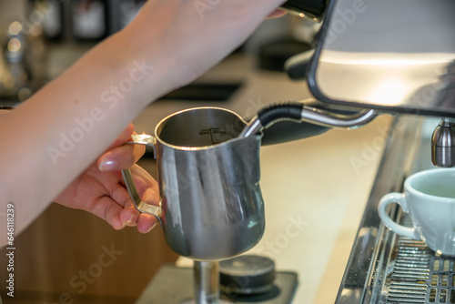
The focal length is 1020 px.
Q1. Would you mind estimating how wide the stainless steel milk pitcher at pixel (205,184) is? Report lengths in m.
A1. 0.098

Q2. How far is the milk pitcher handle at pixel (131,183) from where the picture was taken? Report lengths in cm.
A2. 83.5

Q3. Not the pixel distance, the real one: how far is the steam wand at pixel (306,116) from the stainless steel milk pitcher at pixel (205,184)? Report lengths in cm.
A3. 9.3

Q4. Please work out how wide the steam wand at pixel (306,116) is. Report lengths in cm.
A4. 1.2

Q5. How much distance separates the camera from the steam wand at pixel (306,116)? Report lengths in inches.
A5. 29.0

